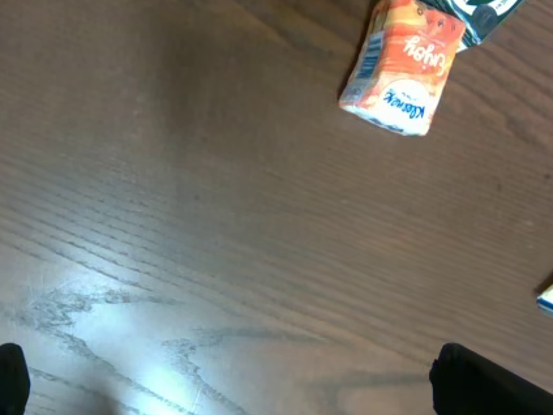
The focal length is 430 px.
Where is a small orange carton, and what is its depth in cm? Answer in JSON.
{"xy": [393, 93], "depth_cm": 25.1}
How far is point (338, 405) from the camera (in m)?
0.31
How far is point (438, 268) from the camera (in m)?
0.31
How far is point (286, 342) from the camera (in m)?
0.30
